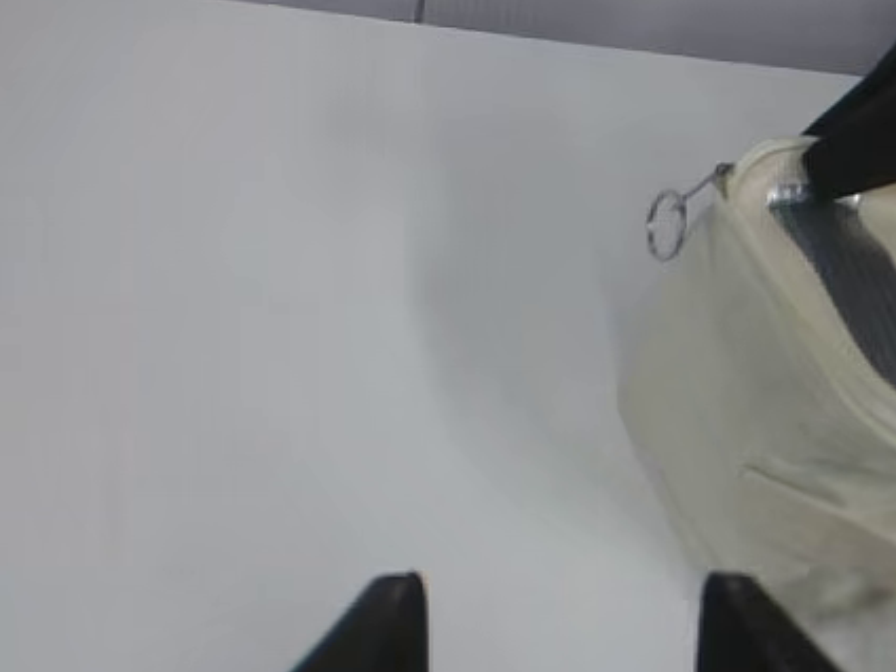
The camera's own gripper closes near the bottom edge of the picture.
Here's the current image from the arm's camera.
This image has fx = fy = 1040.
> Which way is the bag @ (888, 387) from the fingertips, left or right, and how far (mm)?
right 103
> Question for the scene: gripper goes 100 mm ahead in its facing direction — is the bag still beyond it? Reply YES or NO.
YES
